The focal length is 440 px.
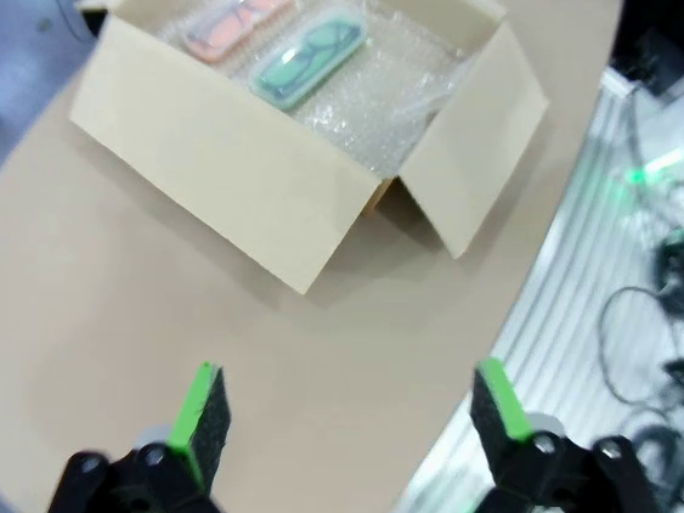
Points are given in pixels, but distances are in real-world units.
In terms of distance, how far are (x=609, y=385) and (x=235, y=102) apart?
678 millimetres

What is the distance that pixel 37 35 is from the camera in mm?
1464

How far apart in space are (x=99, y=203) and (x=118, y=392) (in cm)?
20.1

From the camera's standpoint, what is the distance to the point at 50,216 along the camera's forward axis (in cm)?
41.5

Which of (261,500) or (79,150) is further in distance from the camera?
(79,150)

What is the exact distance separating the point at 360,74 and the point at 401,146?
11.3 centimetres

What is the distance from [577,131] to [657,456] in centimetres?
58.4

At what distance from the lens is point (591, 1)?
599 millimetres

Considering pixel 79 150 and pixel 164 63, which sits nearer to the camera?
pixel 164 63

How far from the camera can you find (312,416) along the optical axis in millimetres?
412

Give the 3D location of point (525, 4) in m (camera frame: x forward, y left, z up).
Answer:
(0.567, -0.288, 0.390)

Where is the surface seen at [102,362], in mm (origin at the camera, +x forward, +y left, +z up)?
(393, 242, -109)

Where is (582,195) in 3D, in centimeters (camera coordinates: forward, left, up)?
(67.7, -41.4, 10.4)

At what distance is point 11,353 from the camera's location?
1.239 ft

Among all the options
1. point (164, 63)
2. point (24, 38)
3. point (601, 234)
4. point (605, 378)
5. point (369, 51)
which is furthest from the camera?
point (24, 38)

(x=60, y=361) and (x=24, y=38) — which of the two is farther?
(x=24, y=38)

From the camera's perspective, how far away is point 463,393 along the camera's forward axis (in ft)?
1.426

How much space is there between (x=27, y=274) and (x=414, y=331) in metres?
0.426

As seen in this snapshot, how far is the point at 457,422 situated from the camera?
22.27 inches

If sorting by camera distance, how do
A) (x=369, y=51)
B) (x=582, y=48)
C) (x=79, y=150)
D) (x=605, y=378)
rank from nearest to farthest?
(x=79, y=150), (x=369, y=51), (x=582, y=48), (x=605, y=378)

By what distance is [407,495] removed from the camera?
1.770 ft

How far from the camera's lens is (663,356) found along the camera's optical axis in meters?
0.636

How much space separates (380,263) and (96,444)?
353mm
